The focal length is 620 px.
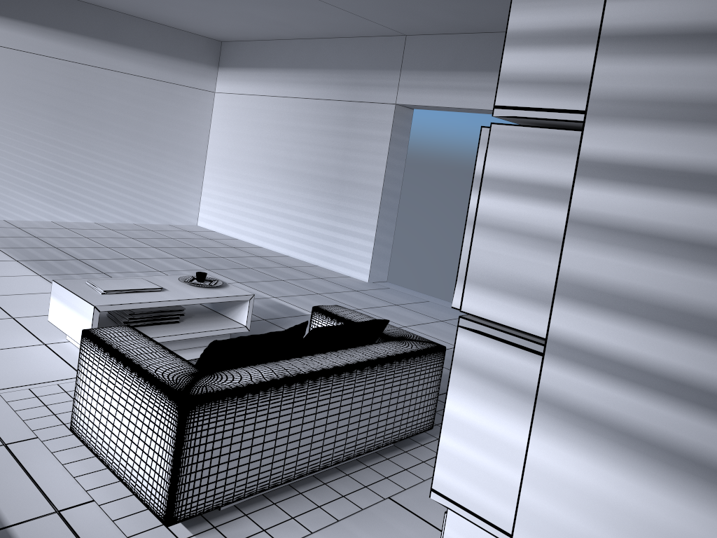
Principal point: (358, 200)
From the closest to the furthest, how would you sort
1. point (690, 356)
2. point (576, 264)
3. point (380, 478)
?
point (690, 356)
point (576, 264)
point (380, 478)

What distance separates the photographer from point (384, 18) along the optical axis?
22.2 feet

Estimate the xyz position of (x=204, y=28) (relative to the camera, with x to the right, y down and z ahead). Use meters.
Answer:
(-2.28, -2.54, 9.10)

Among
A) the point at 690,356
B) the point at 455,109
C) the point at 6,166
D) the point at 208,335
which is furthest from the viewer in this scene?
the point at 6,166

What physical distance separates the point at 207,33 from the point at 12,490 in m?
8.03

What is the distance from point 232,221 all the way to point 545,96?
28.7 ft

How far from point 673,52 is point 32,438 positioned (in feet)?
10.0

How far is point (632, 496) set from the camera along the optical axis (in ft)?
2.94

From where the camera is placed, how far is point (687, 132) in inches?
34.4

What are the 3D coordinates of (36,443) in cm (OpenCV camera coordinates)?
(-146, 110, 280)

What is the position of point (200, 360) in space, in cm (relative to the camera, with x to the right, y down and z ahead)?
(-66, 67, 258)

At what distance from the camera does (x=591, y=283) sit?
0.95m

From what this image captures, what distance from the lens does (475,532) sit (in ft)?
6.22

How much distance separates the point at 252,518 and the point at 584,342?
6.60 feet

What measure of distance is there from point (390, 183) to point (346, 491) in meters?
5.13

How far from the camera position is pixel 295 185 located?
8.67 metres

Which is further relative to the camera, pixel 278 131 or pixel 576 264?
pixel 278 131

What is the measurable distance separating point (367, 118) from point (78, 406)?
5581 mm

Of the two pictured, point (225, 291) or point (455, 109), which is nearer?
point (225, 291)

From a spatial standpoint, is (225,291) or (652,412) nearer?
(652,412)

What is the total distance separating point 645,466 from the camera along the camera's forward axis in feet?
2.91

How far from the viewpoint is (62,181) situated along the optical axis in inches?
339

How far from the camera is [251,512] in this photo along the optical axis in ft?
8.27
